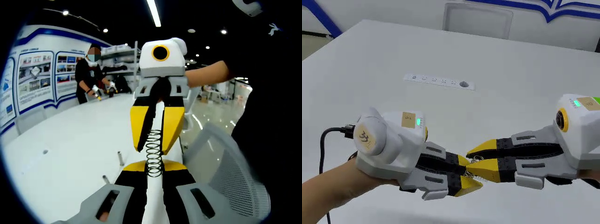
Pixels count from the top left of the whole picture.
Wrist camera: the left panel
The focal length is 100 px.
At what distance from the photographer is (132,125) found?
0.093 m

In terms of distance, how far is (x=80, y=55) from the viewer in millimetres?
1731

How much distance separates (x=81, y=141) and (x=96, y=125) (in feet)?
0.568

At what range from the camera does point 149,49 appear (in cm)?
13.1

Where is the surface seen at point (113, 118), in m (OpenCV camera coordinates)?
(-0.271, 0.030, 0.665)

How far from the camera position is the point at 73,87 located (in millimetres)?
1804

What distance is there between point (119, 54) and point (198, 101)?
13.501ft

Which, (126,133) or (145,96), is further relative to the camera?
(126,133)

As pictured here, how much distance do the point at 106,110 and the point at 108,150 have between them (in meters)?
0.560

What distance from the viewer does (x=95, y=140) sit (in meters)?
0.409

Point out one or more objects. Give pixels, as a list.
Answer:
- small metal spring (153, 153)

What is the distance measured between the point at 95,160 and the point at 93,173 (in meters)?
0.058

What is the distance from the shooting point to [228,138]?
0.638 feet

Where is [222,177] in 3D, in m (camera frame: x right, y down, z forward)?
(0.178, 0.157, 0.160)

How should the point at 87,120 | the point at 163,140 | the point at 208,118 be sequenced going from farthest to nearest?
the point at 208,118 > the point at 87,120 > the point at 163,140

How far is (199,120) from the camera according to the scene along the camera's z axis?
244.3cm

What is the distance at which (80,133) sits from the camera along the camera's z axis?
43.9 cm

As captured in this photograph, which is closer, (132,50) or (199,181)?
(199,181)
